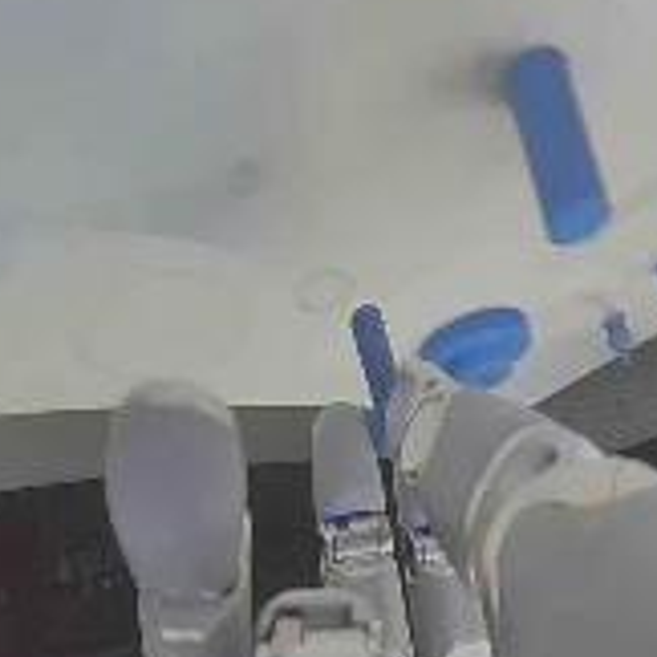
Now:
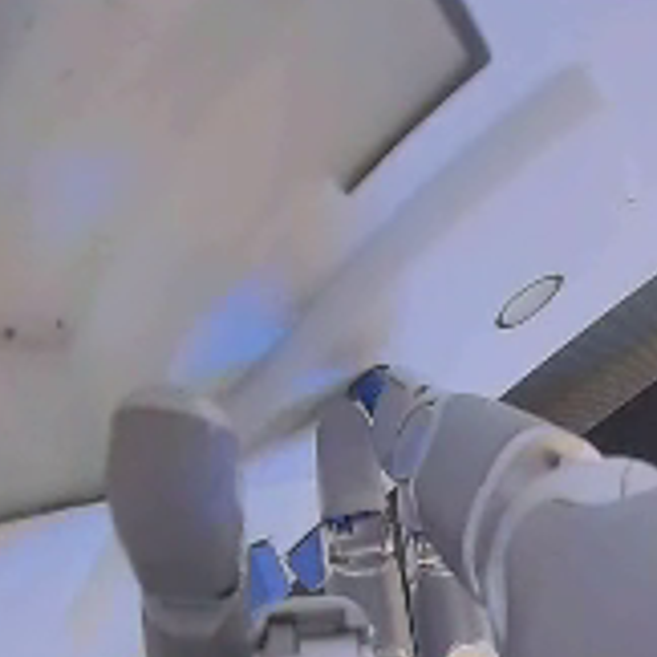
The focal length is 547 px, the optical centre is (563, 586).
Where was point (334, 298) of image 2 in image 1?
out of view
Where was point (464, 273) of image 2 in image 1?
out of view
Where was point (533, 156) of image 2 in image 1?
out of view
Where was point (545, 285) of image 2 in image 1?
out of view
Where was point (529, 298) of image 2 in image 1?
out of view
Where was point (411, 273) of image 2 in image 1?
out of view
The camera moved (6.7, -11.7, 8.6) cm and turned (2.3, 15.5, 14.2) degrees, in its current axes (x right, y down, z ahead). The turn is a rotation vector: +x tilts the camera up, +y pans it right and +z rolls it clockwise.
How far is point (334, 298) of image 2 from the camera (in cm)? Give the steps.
Match in image 1: out of view, so can't triangulate
Depth by eye ≈ 8.7 cm
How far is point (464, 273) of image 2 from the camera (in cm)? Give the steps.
Match in image 1: out of view, so can't triangulate
Depth by eye ≈ 11.3 cm
